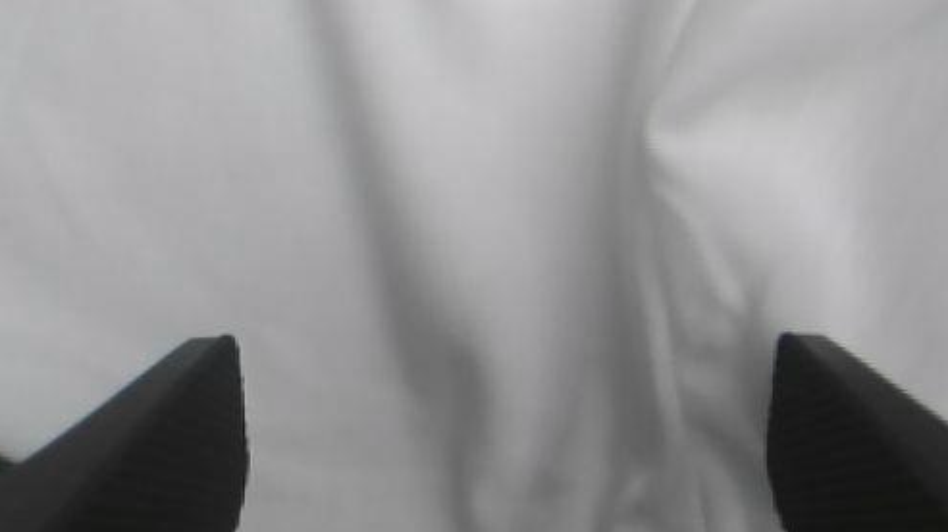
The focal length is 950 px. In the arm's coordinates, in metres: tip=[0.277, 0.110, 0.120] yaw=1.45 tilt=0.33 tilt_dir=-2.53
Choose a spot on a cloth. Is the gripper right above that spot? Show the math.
Cloth: pixel (501, 78)
Where the gripper would land: (553, 309)
Gap right in the picture ≈ -0.010 m
Gap up in the picture ≈ 0.040 m
Picture right, in the arm's axes = (cos(yaw), sin(yaw)) = (cos(1.45), sin(1.45)) = (0.121, 0.993)
Picture up, in the arm's axes = (-sin(yaw), cos(yaw)) = (-0.993, 0.121)
Move = gap right · picture right + gap up · picture up = -0.010 · (0.121, 0.993) + 0.040 · (-0.993, 0.121) = (-0.041, -0.005) m
Target = tip + move = (0.277, 0.110) + (-0.041, -0.005) = (0.236, 0.105) m
Distance to move = √((-0.041)² + (-0.005)²) = 0.041 m
Lined up (within 0.02 m)? 0.041 ≥ 0.02, so no
